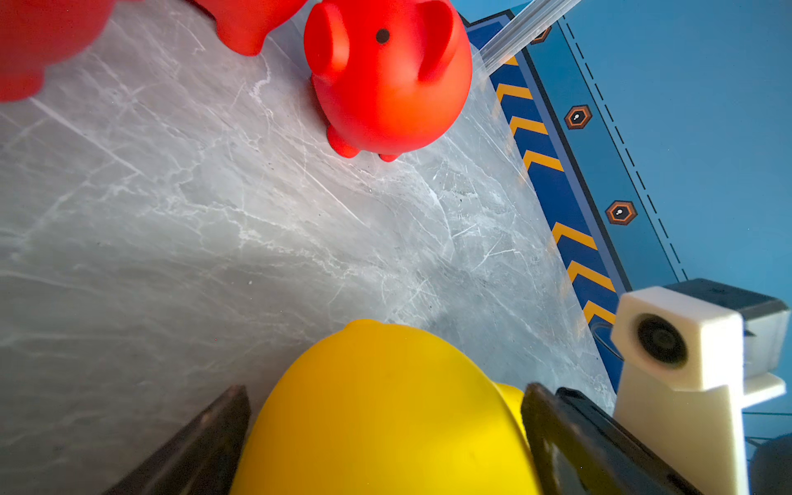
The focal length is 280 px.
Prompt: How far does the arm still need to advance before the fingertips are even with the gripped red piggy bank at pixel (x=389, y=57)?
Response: 0.11 m

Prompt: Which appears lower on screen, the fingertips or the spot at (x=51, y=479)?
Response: the spot at (x=51, y=479)

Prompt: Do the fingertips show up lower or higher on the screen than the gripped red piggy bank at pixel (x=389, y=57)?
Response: lower

